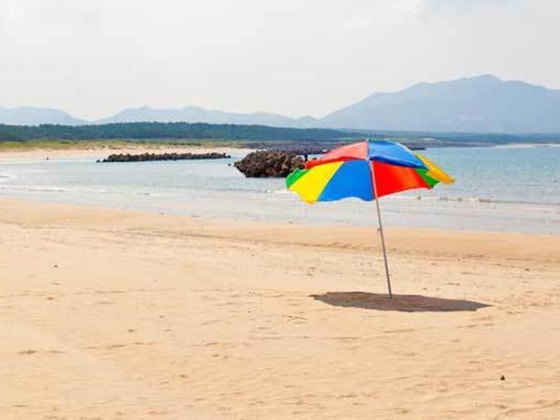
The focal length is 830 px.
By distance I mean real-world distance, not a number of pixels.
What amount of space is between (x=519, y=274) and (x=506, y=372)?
8335mm

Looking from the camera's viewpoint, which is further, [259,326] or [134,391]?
[259,326]

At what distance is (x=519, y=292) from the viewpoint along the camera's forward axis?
12.9 meters

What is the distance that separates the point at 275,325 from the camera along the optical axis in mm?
9640

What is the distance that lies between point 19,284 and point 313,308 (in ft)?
13.8

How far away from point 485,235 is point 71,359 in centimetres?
1724

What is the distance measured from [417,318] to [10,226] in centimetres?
1510

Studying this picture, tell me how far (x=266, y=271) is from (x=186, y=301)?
3743 mm

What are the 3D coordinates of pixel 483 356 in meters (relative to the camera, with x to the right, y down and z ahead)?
(2.03, 1.47, 8.27)

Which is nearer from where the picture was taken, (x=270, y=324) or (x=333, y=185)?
(x=270, y=324)

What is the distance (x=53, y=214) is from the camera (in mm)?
30157

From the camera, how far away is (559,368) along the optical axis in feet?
25.8

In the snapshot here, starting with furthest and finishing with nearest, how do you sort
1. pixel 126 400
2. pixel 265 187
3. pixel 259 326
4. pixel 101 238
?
pixel 265 187, pixel 101 238, pixel 259 326, pixel 126 400

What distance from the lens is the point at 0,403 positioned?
6.60 m

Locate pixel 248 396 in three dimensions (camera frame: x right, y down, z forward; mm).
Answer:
(-263, 1546, 6923)

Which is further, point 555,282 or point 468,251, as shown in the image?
point 468,251

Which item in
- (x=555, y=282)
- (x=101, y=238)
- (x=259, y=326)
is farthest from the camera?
(x=101, y=238)

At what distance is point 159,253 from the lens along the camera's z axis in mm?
16718

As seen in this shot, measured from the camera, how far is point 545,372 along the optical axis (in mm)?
7693

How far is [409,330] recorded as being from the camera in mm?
9525

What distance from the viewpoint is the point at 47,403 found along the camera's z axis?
6634 mm

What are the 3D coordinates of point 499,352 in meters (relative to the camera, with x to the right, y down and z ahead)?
(2.24, 1.46, 8.46)

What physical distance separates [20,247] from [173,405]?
10.6 metres
